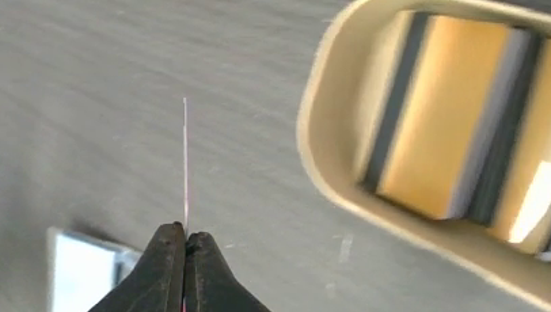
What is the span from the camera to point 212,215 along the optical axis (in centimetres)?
38.9

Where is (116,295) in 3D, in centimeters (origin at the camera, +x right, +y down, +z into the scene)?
(-2.7, 2.4, 9.6)

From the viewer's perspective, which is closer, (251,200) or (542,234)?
(542,234)

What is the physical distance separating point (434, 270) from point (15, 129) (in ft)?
1.373

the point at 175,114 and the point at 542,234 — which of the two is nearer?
the point at 542,234

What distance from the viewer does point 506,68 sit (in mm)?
257

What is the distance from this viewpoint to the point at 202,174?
1.290 feet

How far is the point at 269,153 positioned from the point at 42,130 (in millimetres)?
259

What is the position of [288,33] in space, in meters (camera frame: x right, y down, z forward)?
(0.006, -0.072, 0.350)

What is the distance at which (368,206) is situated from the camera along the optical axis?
278 millimetres

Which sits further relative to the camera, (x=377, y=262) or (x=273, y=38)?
(x=273, y=38)

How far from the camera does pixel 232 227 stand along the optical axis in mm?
378

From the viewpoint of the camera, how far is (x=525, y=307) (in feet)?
0.901

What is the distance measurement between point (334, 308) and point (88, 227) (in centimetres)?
23.5

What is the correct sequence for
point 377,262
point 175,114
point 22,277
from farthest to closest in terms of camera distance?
1. point 22,277
2. point 175,114
3. point 377,262

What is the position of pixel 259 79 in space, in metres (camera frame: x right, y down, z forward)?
(-0.011, -0.047, 0.363)

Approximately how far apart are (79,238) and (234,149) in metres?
0.163

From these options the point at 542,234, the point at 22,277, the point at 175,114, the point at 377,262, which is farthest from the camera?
the point at 22,277

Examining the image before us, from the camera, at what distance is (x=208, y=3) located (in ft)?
1.276

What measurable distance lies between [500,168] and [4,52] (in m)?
0.479

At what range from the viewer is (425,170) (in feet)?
0.907

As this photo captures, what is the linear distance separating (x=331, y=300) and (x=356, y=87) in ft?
0.392

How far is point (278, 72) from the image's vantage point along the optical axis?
35.5cm
